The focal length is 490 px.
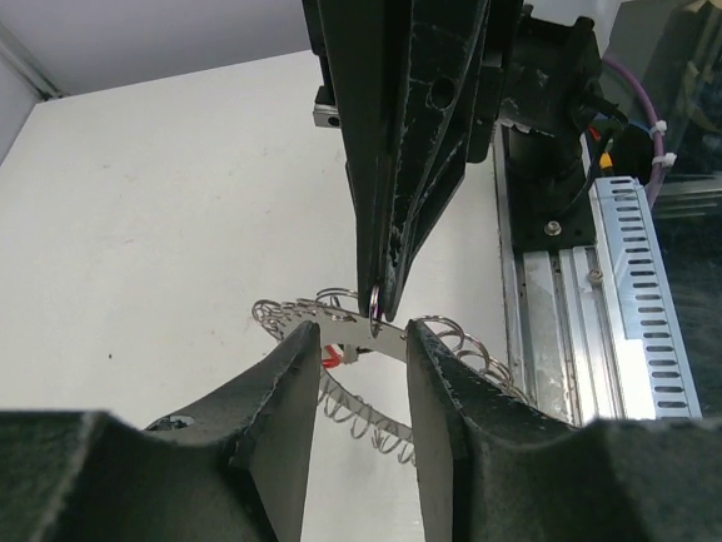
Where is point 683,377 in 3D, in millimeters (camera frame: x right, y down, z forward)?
(234, 77, 351)

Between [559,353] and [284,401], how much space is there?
13.60 inches

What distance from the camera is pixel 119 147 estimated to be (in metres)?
0.664

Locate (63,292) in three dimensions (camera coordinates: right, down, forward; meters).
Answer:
(-0.339, 0.024, 0.556)

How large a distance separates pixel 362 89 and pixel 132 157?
1.921 feet

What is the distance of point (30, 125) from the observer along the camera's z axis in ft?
2.471

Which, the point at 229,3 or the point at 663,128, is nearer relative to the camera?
the point at 663,128

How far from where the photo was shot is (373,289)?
0.177 metres

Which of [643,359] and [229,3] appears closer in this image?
[643,359]

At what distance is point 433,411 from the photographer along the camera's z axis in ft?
0.269

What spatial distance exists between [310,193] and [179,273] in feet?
0.539

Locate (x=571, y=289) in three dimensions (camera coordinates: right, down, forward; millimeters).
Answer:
(175, 16, 406)

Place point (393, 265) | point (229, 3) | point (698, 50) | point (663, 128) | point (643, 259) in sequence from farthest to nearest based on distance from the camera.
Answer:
1. point (229, 3)
2. point (698, 50)
3. point (663, 128)
4. point (643, 259)
5. point (393, 265)

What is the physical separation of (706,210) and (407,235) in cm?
36.3

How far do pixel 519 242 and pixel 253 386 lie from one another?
0.379 meters

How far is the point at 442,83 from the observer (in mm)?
150

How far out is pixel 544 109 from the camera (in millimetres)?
357

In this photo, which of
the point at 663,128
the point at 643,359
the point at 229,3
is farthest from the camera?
the point at 229,3

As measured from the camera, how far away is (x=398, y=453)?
0.375 metres

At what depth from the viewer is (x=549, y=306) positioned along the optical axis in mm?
405

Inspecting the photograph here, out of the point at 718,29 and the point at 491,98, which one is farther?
the point at 718,29

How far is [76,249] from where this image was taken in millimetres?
586

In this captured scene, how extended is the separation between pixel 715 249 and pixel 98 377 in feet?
1.864
